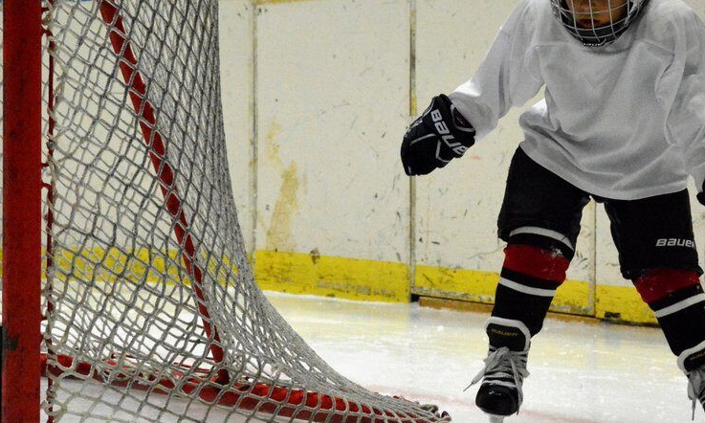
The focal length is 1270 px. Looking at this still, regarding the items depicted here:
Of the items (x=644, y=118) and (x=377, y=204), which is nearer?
(x=644, y=118)

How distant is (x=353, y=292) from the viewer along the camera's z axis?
5171mm

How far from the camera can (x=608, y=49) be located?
104 inches

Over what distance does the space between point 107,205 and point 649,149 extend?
3.84 feet

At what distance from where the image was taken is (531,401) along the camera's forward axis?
3061 mm

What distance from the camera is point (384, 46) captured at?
16.6ft

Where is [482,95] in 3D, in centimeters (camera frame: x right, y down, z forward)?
(28, -25, 271)

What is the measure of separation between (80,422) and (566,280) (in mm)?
2871

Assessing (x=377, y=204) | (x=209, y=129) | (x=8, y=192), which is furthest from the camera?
(x=377, y=204)

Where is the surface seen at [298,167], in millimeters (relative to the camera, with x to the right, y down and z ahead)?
(-224, -183, 5349)

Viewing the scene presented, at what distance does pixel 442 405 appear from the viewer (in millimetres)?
3026

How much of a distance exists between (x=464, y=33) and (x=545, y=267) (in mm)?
2257

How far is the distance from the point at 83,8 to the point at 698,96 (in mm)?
1234

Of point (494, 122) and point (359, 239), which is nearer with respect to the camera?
point (494, 122)

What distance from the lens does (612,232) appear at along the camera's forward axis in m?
2.78

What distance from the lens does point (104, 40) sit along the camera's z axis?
6.89 feet

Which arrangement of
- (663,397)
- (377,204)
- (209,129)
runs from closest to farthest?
1. (209,129)
2. (663,397)
3. (377,204)

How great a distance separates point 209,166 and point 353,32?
2.92 meters

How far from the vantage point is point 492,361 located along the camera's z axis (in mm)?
2694

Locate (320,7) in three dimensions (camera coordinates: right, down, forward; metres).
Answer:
(-0.13, -0.84, 5.23)

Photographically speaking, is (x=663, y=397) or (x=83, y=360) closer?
(x=83, y=360)

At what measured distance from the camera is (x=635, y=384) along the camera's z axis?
10.9 ft

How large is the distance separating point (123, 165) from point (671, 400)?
1613 millimetres
